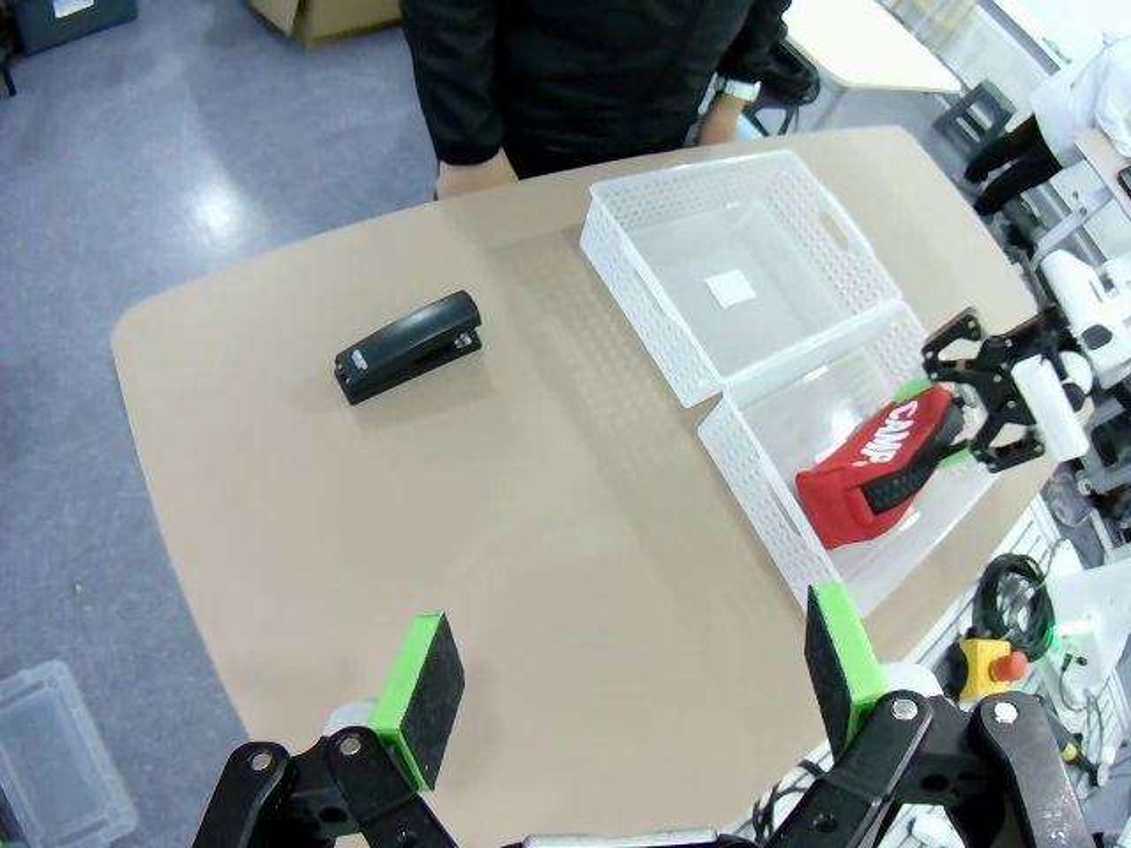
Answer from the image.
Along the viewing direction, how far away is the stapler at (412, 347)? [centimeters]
approximately 46.2 cm
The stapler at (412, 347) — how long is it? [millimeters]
approximately 119 mm
